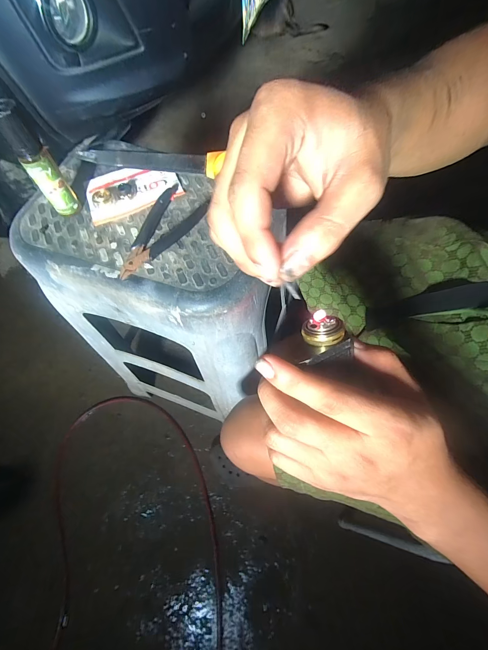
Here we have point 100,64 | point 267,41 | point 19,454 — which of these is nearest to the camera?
point 100,64

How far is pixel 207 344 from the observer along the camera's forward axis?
1.168 feet

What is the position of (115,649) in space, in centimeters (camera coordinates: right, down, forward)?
(-29.8, 74.5, 55.8)

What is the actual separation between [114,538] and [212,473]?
29.5 centimetres

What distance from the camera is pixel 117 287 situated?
1.021 ft

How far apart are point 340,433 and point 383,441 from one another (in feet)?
0.077

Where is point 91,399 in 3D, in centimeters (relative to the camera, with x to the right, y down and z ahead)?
(-49.1, 24.1, 83.4)

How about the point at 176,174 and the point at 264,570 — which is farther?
the point at 264,570

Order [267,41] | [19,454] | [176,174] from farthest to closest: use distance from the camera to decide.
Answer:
[267,41], [19,454], [176,174]

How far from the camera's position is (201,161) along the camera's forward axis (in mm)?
382

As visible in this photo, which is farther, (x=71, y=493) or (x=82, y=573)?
(x=71, y=493)

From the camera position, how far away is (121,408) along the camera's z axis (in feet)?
2.635

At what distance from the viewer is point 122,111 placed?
76.6 centimetres

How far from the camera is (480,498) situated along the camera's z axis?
18.0 centimetres

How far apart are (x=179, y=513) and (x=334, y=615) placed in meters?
0.421

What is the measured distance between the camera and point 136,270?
12.23 inches

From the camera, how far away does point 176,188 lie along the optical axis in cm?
37.0

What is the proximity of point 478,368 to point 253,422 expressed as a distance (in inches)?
9.93

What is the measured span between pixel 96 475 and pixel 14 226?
696 mm

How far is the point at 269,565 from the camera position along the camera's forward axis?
2.113 feet

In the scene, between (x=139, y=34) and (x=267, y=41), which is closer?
(x=139, y=34)

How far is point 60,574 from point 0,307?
2.952 ft

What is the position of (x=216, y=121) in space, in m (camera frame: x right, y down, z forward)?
(-0.155, -0.996, 1.465)
